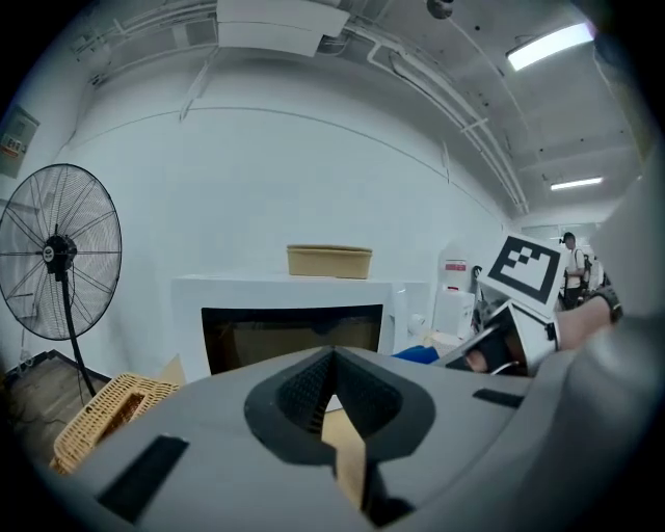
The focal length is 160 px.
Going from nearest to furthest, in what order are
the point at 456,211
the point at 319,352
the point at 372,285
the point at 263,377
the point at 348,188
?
1. the point at 263,377
2. the point at 319,352
3. the point at 372,285
4. the point at 348,188
5. the point at 456,211

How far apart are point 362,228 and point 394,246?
0.31m

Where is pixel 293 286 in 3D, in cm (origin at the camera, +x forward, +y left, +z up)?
(20.5, 5.2, -2.6)

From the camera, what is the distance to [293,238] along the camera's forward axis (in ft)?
3.04

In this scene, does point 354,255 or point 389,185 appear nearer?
point 354,255

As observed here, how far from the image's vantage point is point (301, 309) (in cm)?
21.0

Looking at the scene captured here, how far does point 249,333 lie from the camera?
18.8cm

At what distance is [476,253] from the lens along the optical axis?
168.8 cm

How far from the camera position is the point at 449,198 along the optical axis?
1480 millimetres

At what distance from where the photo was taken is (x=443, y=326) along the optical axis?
126.1cm

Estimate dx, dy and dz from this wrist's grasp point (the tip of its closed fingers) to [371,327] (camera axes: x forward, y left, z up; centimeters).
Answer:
(14.3, -5.8, -5.1)

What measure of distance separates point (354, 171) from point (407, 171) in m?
0.59

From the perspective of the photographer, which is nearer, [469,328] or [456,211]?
[469,328]

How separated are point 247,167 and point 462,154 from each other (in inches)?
114.54

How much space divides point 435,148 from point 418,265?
61.76 inches

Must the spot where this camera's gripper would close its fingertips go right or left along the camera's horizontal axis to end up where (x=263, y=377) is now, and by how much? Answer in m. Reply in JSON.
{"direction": "left", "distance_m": 0.040}

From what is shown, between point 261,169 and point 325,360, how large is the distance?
1.12m

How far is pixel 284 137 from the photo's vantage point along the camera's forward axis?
0.91 meters

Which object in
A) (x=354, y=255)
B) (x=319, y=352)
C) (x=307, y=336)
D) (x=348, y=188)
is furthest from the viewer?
(x=348, y=188)

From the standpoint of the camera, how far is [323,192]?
39.21 inches

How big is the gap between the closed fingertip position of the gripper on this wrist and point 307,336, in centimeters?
12.5

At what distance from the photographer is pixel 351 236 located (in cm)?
105.7

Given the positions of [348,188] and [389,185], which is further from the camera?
[389,185]

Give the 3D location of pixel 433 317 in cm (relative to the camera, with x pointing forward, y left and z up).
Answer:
(136.7, -100.2, -50.7)

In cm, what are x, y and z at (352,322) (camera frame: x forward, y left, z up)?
(23.9, -3.2, -8.9)

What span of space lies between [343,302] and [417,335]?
178mm

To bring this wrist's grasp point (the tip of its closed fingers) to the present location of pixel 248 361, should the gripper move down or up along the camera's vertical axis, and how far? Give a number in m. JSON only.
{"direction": "down", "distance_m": 0.080}
